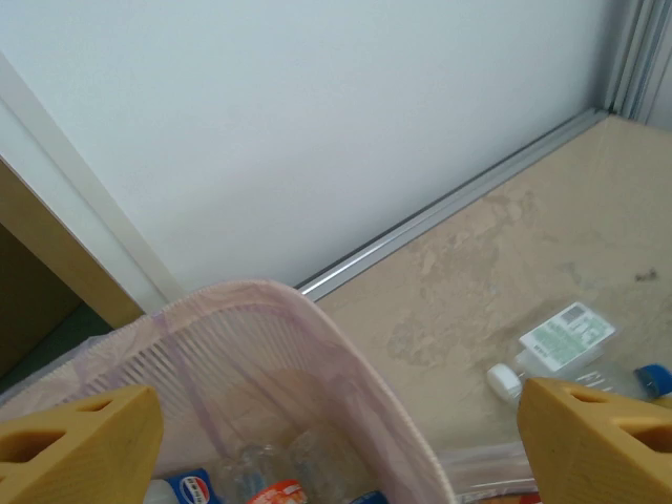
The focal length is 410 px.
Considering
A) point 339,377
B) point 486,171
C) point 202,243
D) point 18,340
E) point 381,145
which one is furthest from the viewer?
point 18,340

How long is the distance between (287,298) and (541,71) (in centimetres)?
75.7

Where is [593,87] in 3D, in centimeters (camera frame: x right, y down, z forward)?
(56.9, -35.1, 87.9)

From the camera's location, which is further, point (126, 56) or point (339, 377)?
point (126, 56)

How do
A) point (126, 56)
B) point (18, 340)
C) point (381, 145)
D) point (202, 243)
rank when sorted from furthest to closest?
point (18, 340), point (381, 145), point (202, 243), point (126, 56)

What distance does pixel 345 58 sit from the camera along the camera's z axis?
0.560 meters

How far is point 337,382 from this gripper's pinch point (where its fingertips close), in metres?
0.185

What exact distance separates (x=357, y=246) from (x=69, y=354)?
1.824ft

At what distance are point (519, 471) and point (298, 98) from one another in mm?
504

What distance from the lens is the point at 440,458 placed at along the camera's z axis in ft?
1.329

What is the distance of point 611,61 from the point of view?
0.816 m

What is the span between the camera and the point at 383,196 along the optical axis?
739 mm

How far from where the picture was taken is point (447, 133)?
0.733 m

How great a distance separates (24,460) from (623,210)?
759 mm

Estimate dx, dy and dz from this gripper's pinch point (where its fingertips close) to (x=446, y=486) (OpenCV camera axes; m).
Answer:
(0.047, 0.064, 0.074)

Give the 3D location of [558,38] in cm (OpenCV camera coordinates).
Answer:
(41.8, -39.0, 74.7)

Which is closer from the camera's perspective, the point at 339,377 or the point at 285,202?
the point at 339,377

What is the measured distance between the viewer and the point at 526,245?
2.052 ft

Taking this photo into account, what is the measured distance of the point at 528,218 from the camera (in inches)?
26.00

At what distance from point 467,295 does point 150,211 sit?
0.453m

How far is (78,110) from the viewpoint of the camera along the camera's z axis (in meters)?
0.438

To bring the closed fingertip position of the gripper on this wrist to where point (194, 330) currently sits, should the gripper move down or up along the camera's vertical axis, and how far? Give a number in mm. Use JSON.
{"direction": "down", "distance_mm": 24}

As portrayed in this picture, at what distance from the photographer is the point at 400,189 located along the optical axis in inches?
29.50

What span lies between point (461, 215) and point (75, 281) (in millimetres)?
592

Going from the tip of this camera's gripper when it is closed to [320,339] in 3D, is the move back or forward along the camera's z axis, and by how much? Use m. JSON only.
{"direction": "forward", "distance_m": 0.153}

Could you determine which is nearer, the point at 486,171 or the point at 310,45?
the point at 310,45

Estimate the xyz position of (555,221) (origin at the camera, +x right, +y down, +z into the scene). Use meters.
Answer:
(0.356, -0.045, 0.646)
